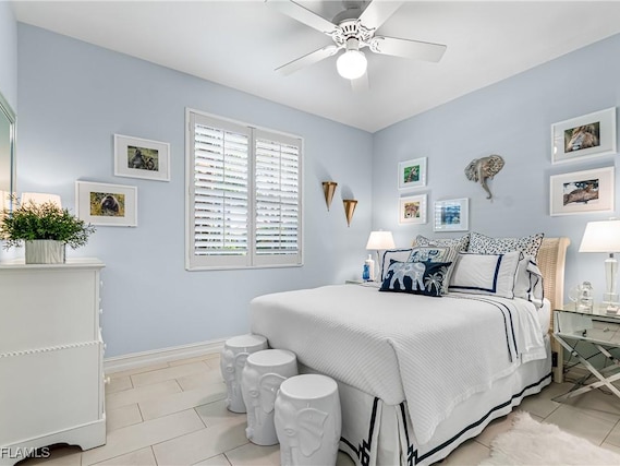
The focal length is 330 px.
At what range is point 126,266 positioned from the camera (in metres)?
3.05

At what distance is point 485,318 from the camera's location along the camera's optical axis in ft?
6.54

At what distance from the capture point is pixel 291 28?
102 inches

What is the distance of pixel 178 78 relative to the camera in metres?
3.34

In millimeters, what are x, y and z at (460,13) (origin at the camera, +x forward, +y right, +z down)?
(2345, 1089, -1583)

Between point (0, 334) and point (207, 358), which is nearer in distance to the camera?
point (0, 334)

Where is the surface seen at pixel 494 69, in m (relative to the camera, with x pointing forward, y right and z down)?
(3.11, 1.78, -1.57)

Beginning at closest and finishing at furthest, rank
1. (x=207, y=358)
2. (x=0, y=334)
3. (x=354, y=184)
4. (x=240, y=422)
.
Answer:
1. (x=0, y=334)
2. (x=240, y=422)
3. (x=207, y=358)
4. (x=354, y=184)

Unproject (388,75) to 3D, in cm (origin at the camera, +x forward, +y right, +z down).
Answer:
(327, 79, -157)

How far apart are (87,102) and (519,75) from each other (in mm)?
3983

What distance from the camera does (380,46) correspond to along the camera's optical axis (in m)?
2.29

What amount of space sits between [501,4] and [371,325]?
238 cm

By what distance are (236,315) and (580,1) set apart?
13.0 feet

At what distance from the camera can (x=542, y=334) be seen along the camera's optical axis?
240 cm

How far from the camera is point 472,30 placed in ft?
8.31

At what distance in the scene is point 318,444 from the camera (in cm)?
154

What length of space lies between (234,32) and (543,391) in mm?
3715

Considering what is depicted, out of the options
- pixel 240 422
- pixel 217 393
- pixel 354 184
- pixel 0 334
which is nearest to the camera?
pixel 0 334

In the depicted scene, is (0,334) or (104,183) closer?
(0,334)

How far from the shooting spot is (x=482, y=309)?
2068 millimetres

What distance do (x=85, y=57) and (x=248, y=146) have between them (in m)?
1.59

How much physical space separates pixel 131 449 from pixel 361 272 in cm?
346

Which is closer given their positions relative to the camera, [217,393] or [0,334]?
[0,334]
